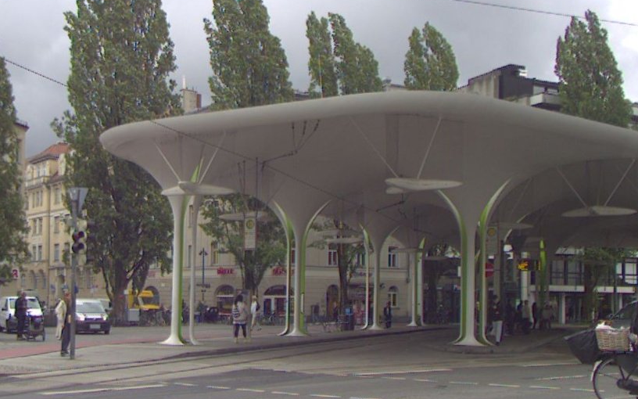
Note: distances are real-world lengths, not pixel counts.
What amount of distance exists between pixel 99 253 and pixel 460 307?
32.8 metres

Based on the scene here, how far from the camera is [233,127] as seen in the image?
24.8 m

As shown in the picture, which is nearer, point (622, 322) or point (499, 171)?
point (622, 322)

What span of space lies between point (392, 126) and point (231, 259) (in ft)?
137

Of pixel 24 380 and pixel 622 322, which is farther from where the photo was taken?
pixel 24 380

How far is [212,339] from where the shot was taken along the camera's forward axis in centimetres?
2477

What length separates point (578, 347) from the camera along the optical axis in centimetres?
1100

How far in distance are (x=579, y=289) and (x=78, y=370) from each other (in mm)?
71463

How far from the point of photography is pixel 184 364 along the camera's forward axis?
16.5 meters

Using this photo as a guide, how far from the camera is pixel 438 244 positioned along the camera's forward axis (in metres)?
69.7

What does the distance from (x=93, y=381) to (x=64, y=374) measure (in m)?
1.09

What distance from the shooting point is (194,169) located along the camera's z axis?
24.3 meters

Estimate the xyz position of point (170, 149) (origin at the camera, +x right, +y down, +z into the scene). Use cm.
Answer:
(-489, -164, 2537)

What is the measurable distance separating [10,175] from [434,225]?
30360 mm

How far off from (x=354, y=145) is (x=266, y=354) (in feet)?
36.5

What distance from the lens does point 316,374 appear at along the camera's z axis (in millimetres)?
14818

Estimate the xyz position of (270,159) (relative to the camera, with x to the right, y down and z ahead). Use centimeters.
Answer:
(-202, -153, 3177)

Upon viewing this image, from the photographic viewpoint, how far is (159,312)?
55.5 metres

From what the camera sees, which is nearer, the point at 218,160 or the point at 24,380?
the point at 24,380

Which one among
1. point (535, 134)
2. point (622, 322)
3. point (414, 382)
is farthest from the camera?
point (535, 134)

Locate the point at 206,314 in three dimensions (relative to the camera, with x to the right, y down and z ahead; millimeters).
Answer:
(-9304, 9156, 63378)

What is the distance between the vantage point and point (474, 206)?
29.3 metres

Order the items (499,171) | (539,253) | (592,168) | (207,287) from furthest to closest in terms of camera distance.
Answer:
(207,287) > (539,253) > (592,168) > (499,171)
